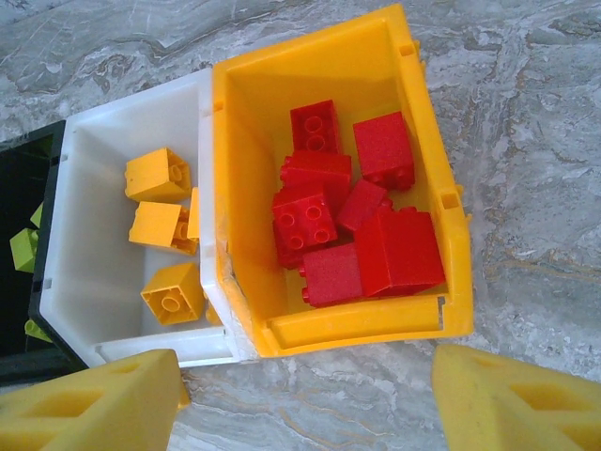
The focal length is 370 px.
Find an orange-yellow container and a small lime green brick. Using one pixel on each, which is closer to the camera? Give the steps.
Orange-yellow container: pixel (362, 63), depth ≈ 22.9 cm
Small lime green brick: pixel (23, 243), depth ≈ 30.5 cm
Comparison: 22.9 < 30.5
Closer: orange-yellow container
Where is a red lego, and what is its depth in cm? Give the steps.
Position in the image: (380, 136)
Edge pixels: (377, 117), (392, 188)
Size in the image = √((392 − 377)² + (188 − 117)²) = 73 px
True size ≈ 4.6 cm
Distance = focal length × true size / size in the image = 370 × 4.6 / 73 = 23.3 cm
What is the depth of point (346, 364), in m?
0.231
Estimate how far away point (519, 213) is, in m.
0.225
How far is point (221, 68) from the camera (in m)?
0.229
